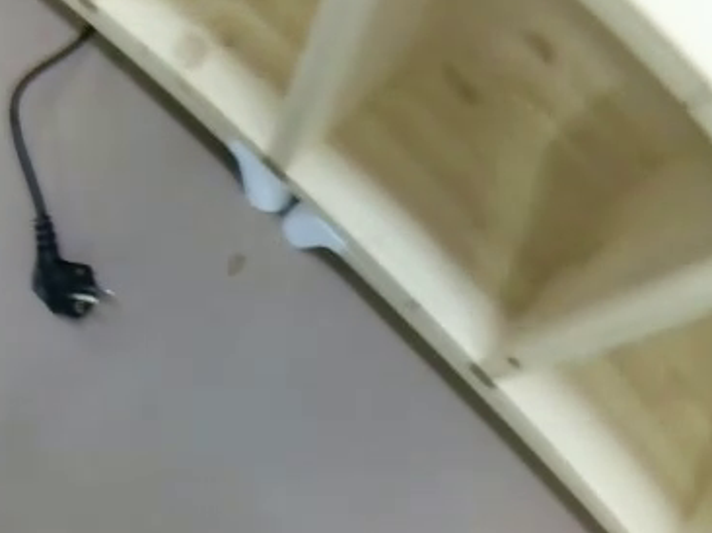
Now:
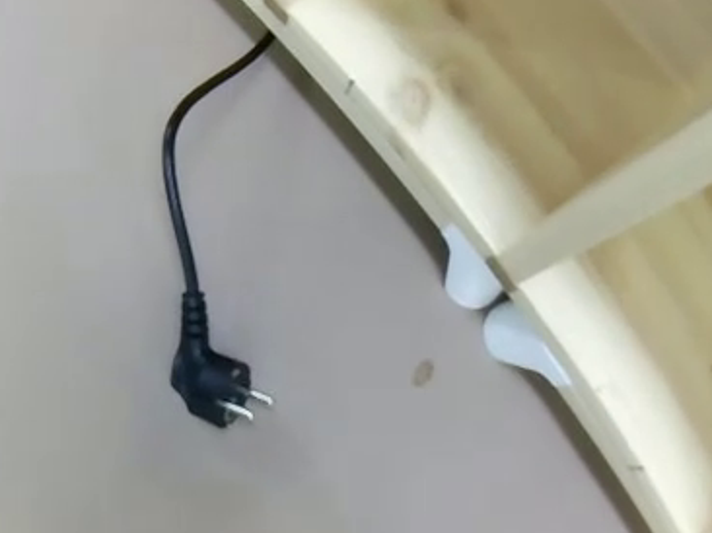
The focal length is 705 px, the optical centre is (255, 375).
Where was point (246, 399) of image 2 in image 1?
[93, 294]
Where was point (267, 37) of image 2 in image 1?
[88, 29]
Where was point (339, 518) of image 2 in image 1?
[178, 382]
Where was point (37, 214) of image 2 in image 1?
out of view
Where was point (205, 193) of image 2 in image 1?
[49, 150]
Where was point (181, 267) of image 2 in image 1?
[31, 200]
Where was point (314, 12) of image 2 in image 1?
[113, 0]
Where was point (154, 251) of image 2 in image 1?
[14, 197]
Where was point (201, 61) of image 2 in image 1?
[41, 54]
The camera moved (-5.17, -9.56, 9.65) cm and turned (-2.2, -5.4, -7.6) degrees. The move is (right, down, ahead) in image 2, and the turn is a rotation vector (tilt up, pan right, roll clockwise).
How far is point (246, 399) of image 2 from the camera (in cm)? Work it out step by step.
Match in image 1: (93, 294)
Lens distortion: small
With the camera's turn undone = (93, 294) rotated by (2.2, 5.4, 7.6) degrees = (174, 252)
Disparity in y = 252 - 399 = -147 px
Pixels from centre = 252 - 375 = -123 px
Depth = (focal length * move down - pixels from centre * move ahead) / disparity = (705 * (-9.56) - (-123) * 9.65) / (-147) = (-6739.8 - (-1186.95)) / (-147) = -5552.85 / (-147) = 37.8 cm
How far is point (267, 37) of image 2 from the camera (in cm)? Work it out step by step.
Match in image 1: (88, 29)
Lens distortion: too large to triangulate
Depth: about 40.0 cm
